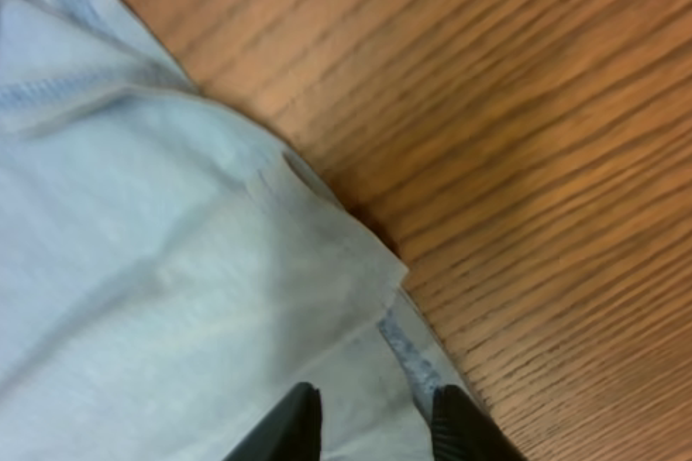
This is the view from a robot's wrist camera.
Ignoring sideways offset, the cloth at pixel x=161, y=282 is ahead of the fingertips along the gripper's axis by 0.068 m.
In the photo, the cloth at pixel x=161, y=282 is found to the left of the gripper.
